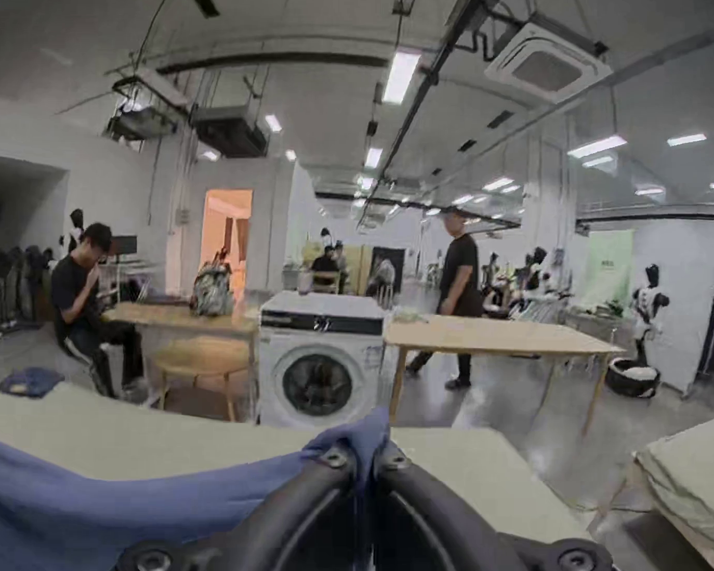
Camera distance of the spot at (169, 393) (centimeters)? 187.7cm.
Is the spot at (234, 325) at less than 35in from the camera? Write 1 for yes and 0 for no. 0
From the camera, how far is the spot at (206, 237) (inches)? 242.4in.
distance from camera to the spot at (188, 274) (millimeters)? 5967mm.
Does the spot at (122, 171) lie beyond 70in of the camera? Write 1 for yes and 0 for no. 1
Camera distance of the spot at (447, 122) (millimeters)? 7228mm.
